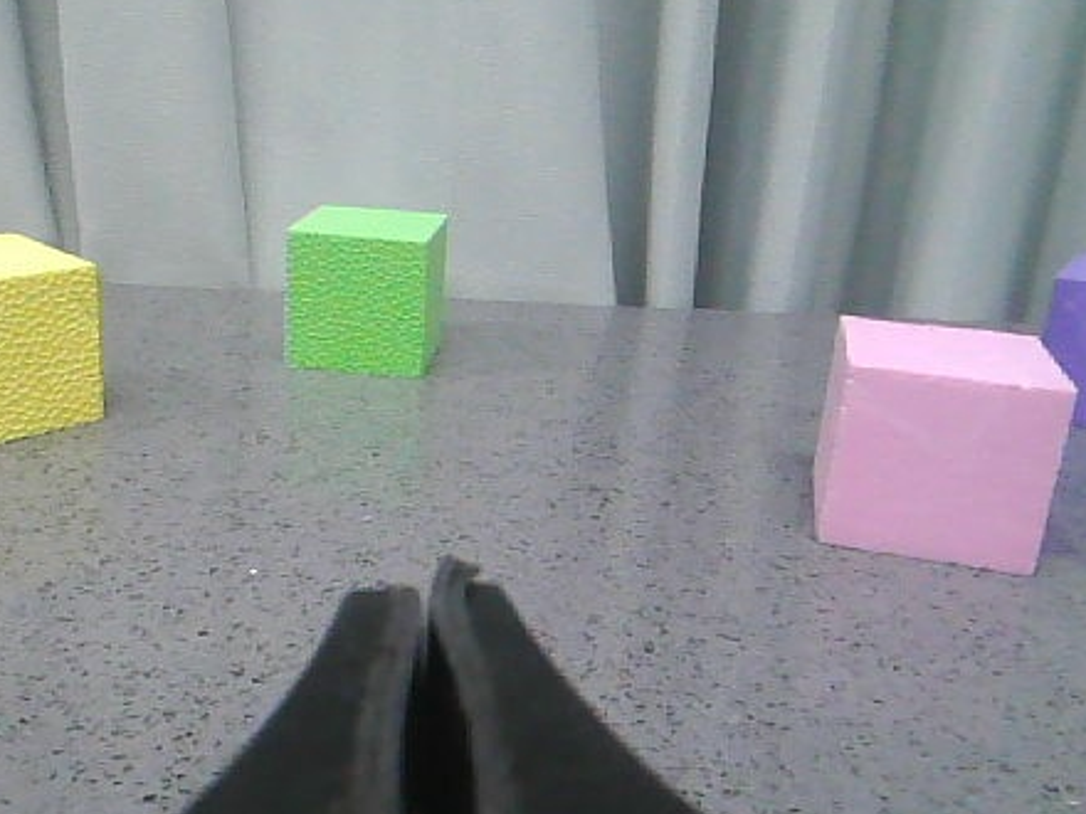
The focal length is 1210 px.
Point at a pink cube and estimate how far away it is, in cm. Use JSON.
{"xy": [944, 427], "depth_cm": 36.0}
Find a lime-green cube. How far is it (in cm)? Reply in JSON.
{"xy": [366, 267], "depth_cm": 50.2}
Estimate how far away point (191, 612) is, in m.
0.32
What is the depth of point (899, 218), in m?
0.67
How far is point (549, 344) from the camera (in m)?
0.58
